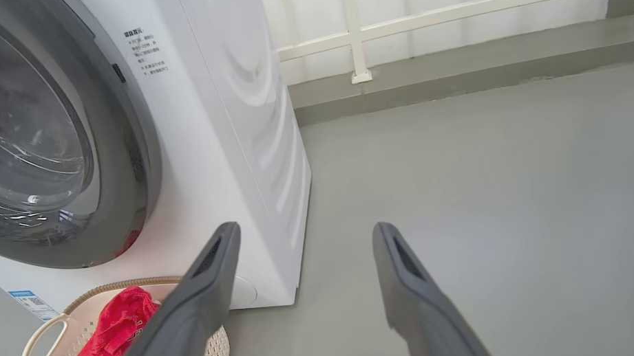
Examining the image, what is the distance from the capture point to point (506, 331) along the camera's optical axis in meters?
0.54

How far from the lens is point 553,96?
3.688ft

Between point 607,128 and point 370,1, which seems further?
point 370,1

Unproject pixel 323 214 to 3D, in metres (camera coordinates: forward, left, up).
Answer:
(0.885, -0.014, -0.097)

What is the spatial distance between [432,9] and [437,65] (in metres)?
0.20

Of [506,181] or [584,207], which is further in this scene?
[506,181]

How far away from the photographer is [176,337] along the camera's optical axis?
6.4 cm

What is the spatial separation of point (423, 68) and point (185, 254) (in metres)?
1.17

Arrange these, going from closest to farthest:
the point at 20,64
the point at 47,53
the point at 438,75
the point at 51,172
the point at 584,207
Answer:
the point at 47,53 < the point at 20,64 < the point at 51,172 < the point at 584,207 < the point at 438,75

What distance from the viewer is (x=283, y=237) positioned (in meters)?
0.64

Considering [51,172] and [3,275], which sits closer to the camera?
[51,172]

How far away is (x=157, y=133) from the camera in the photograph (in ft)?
1.40

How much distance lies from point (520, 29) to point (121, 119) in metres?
1.53

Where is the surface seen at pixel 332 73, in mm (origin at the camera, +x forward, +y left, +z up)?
(1476, -62, 442)

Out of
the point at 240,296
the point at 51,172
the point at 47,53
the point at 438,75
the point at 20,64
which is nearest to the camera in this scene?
the point at 47,53

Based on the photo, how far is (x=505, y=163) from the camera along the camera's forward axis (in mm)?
903

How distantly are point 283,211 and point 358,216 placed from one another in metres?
0.25

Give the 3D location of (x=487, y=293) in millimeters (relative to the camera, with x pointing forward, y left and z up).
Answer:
(603, -303, -206)

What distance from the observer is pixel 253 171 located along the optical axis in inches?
21.08

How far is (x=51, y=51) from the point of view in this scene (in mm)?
329

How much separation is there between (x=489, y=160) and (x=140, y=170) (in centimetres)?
85.4

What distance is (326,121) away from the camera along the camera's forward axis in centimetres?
135.7

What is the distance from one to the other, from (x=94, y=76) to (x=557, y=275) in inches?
29.96
